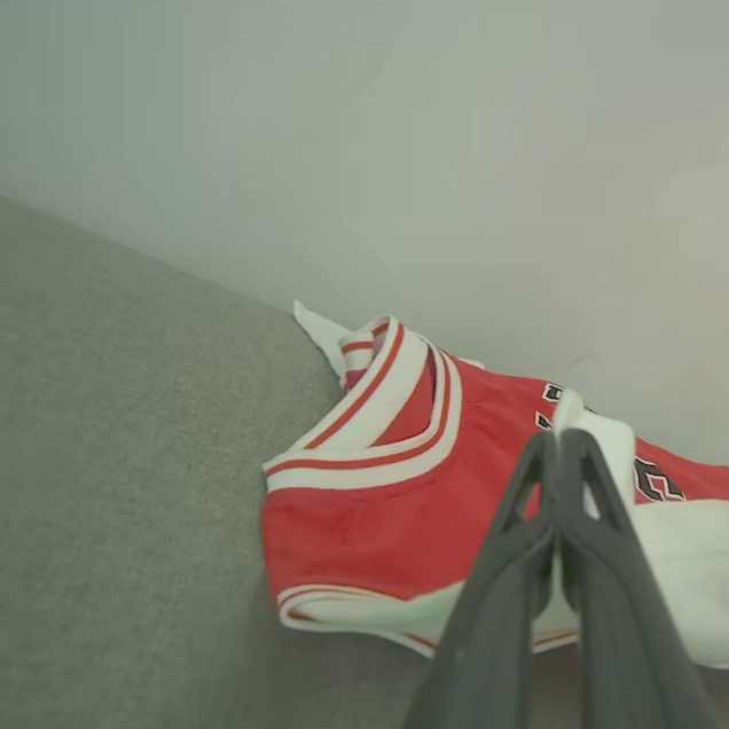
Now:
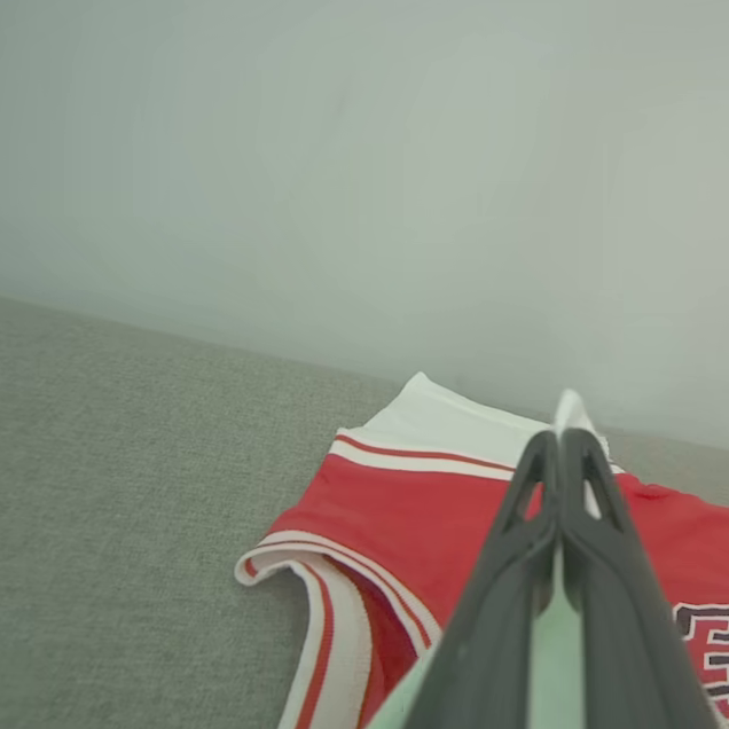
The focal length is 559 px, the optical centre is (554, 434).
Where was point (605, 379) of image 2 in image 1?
[575, 395]
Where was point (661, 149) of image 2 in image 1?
[660, 184]
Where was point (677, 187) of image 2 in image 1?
[669, 222]
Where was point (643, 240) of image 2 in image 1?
[630, 266]
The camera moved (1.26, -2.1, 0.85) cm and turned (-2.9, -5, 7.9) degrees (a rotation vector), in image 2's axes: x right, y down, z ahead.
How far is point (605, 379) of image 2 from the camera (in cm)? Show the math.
In image 1: (575, 395)
Lens distortion: small
Without the rotation = (575, 395) rotated by (2.9, 5, -7.9) degrees = (617, 360)
Parallax in y = 360 - 379 = -19 px
Pixels from centre = 360 - 434 = -74 px
Depth = (focal length × move down - pixels from centre × move ahead) / parallax = (559 × (-2.1) - (-74) × 0.85) / (-19) = (-1173.9 - (-62.9)) / (-19) = -1111 / (-19) = 58.5 cm
